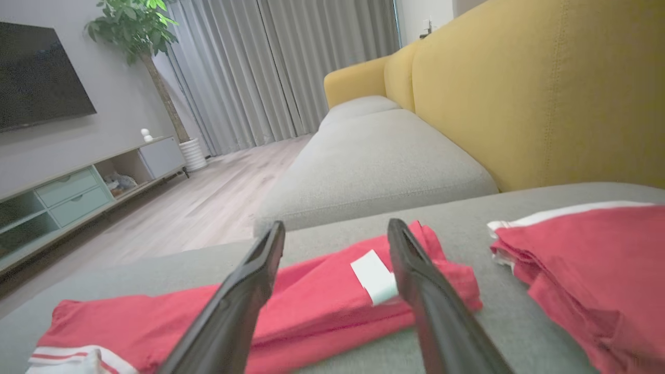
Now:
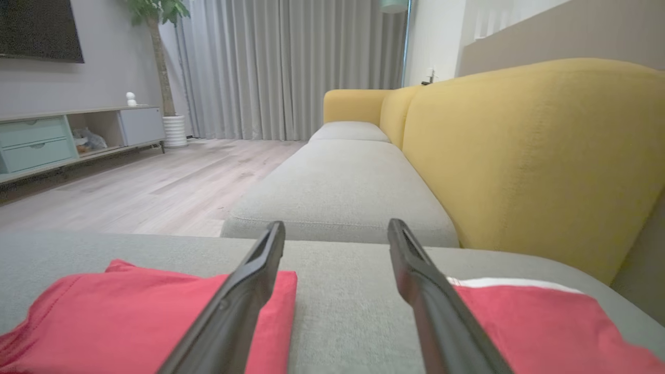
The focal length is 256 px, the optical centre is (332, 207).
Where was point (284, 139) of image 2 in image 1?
[295, 135]
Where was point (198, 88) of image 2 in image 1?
[203, 108]
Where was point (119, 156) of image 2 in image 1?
[150, 190]
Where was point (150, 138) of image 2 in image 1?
[173, 167]
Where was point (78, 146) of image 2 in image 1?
[112, 190]
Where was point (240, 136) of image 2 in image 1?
[253, 144]
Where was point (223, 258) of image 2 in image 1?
hidden
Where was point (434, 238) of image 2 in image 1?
[469, 189]
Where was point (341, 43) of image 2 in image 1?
[327, 23]
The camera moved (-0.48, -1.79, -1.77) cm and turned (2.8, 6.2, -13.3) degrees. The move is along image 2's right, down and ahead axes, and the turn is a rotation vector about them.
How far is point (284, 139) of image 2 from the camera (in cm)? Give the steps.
Match in image 1: (295, 135)
Lens distortion: small
Corrected for the turn = (295, 135) rotated by (-2.8, -6.2, 13.3) degrees = (283, 137)
Shift in y = 137 − 139 = -2 px, too small to triangulate
Depth ≈ 360.1 cm
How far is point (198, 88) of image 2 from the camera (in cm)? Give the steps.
Match in image 1: (203, 108)
Lens distortion: small
Corrected for the turn = (203, 108) rotated by (-2.8, -6.2, 13.3) degrees = (196, 86)
Shift in x = 196 − 198 = -2 px, too small to triangulate
Depth ≈ 342.0 cm
